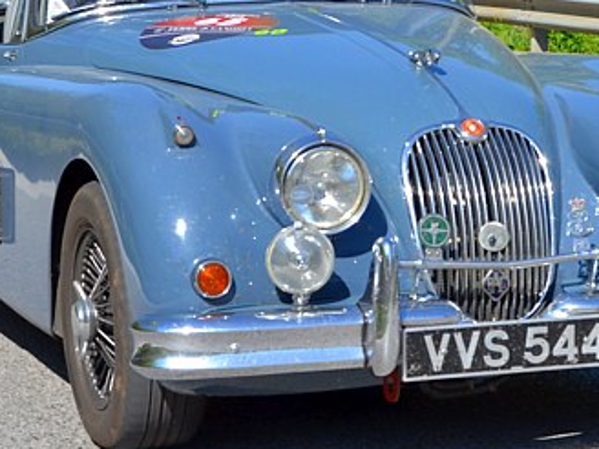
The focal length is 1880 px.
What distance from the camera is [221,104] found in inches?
207

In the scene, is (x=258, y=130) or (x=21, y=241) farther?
(x=21, y=241)

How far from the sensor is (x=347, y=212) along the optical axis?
4916mm

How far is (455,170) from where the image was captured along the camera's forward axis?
5079mm

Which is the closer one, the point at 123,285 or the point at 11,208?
the point at 123,285

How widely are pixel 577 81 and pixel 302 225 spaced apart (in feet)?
4.47

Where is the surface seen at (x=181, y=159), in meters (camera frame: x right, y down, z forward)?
(-0.31, -0.17, 5.00)

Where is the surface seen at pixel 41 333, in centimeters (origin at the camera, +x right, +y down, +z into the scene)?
(-92, 39, 688)

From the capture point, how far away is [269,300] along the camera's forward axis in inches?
193

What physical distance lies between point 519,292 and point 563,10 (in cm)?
1163

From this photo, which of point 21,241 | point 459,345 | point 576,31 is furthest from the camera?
point 576,31

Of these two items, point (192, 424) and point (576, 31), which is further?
point (576, 31)

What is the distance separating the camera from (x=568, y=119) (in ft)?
17.9

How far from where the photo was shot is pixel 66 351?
18.2 ft

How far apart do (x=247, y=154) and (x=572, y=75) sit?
4.60ft

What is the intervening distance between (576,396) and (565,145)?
0.93 metres

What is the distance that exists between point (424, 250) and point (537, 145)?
0.50 meters

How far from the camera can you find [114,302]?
5.09 meters

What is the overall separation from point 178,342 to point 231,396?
0.66 m

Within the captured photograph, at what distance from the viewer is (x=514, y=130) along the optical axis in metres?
5.21

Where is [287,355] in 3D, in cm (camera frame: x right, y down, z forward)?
(-3, 33, 478)

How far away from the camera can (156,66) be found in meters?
5.74

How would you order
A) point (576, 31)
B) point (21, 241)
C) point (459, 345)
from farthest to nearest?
1. point (576, 31)
2. point (21, 241)
3. point (459, 345)
